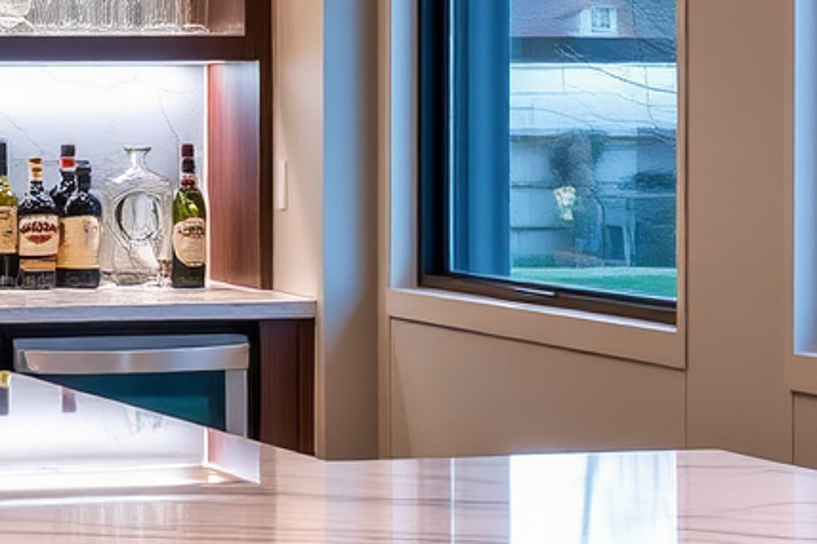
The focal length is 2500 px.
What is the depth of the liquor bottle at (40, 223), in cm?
618.8
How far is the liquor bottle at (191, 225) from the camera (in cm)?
625.4
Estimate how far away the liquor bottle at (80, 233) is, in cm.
619.1
